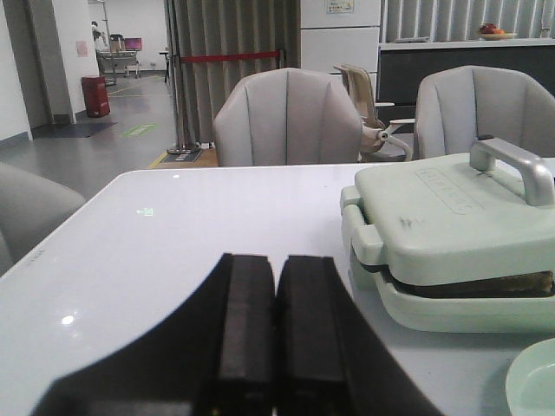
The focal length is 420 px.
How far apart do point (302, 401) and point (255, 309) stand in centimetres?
2.4

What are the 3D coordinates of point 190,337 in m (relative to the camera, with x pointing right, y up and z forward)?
(-0.016, -0.027, 0.077)

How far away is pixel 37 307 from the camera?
1.522 feet

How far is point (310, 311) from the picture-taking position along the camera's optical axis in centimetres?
8.9

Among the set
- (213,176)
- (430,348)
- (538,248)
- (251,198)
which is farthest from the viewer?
(213,176)

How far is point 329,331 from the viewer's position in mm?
83

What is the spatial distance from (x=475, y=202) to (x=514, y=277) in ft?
0.28

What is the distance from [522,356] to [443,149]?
107.6 centimetres

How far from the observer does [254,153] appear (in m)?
1.50

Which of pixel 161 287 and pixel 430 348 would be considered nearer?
pixel 430 348

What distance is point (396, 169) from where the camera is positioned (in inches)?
21.40

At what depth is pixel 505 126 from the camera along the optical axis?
1.34 metres

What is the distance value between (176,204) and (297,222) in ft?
0.75

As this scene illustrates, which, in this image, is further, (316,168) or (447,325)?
(316,168)

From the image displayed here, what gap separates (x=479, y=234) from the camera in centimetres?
35.3

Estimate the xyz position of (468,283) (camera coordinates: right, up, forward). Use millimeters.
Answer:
(159, -79, 357)

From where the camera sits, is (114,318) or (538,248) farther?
(114,318)

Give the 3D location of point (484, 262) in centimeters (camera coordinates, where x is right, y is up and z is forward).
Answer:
(16.5, -5.9, 34.2)

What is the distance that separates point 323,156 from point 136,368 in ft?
4.63

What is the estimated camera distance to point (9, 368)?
0.38m

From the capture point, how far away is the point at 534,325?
358 millimetres

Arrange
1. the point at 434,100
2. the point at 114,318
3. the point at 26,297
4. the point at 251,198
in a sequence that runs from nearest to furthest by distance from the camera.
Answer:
the point at 114,318, the point at 26,297, the point at 251,198, the point at 434,100

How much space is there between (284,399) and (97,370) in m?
0.03
